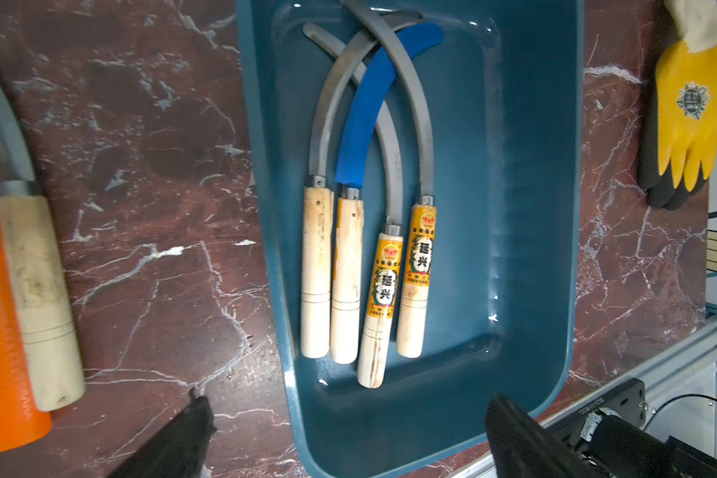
Q: Does a forward move of 9.3 centimeters leave the gripper's fingertips short of the blue-bladed sickle at column 366, row 108?
A) Yes
B) No
A: A) Yes
Q: The blue-bladed sickle at column 366, row 108 needs to end up where the pale wooden-handled sickle at column 37, row 293 is; how far left/right, up/down and forward/back should it go by the camera's axes?
A) right: 20.5 centimeters, up: 13.1 centimeters, back: 5.4 centimeters
B) right: 20.5 centimeters, down: 13.1 centimeters, back: 5.4 centimeters
C) left: 20.5 centimeters, up: 13.1 centimeters, back: 5.4 centimeters
D) left: 20.5 centimeters, down: 13.1 centimeters, back: 5.4 centimeters
A: D) left: 20.5 centimeters, down: 13.1 centimeters, back: 5.4 centimeters
